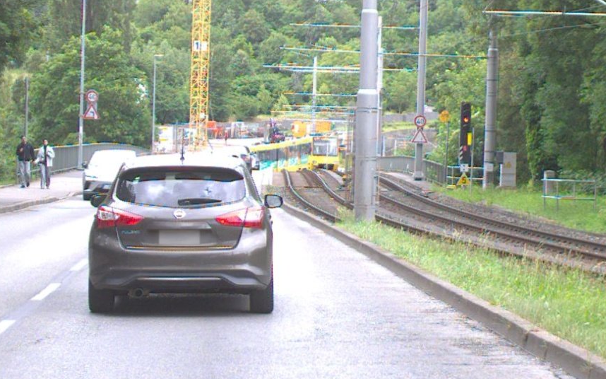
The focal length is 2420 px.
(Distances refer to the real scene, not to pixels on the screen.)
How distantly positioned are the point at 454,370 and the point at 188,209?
4764 mm

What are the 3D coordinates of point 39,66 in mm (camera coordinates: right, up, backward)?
(-6757, 3128, -61948)

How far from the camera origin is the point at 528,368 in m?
18.2

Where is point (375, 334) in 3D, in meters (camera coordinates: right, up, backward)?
(0.64, -1.28, -21.49)

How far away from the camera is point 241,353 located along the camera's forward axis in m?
19.3

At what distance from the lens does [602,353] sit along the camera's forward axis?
1777cm

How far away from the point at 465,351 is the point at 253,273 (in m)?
2.86

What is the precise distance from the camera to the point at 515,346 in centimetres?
2027

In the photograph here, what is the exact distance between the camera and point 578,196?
252 ft

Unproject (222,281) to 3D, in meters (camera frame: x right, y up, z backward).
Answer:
(-0.74, -0.83, -21.96)

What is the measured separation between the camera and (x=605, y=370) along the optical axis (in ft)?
54.8

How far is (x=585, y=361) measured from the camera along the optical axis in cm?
1756

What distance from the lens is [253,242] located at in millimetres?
22007

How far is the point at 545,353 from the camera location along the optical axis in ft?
62.8
